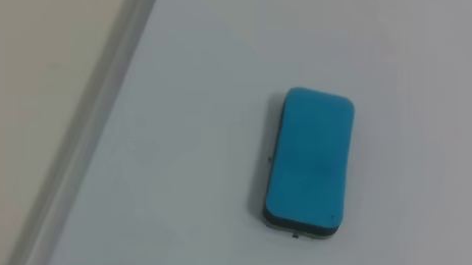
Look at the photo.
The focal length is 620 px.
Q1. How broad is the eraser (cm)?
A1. ~4.7cm

